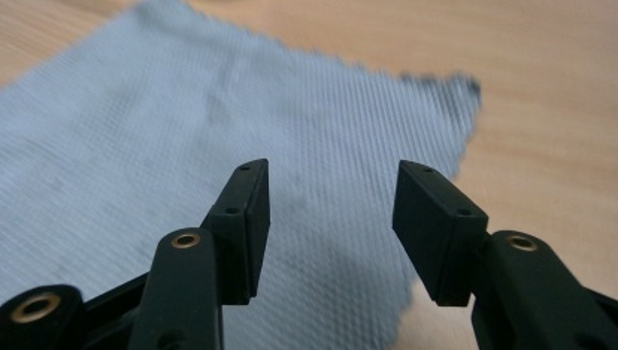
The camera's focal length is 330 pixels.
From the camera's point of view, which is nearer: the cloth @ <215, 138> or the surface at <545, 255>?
surface at <545, 255>
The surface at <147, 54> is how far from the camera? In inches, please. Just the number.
8.0
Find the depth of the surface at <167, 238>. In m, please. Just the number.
0.070
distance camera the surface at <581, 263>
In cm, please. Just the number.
13.1
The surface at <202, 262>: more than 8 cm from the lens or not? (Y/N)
N.
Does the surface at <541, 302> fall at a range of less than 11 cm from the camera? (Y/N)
Y.
